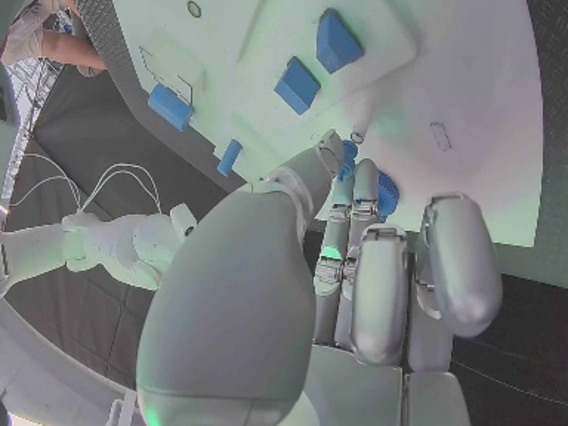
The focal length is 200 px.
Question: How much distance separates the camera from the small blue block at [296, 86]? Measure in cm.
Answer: 10.3 centimeters

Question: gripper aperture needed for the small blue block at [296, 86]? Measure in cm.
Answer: 2.0 centimeters

